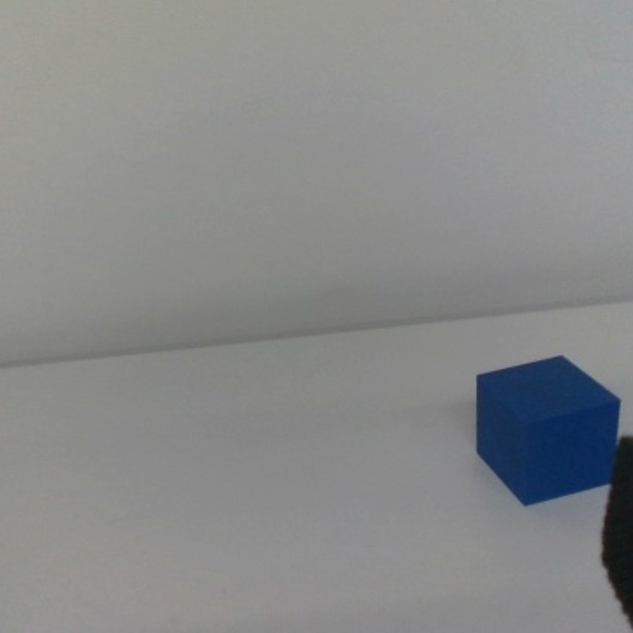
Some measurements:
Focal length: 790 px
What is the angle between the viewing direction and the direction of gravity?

About 65°

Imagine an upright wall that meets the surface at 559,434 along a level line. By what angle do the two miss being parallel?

About 3°

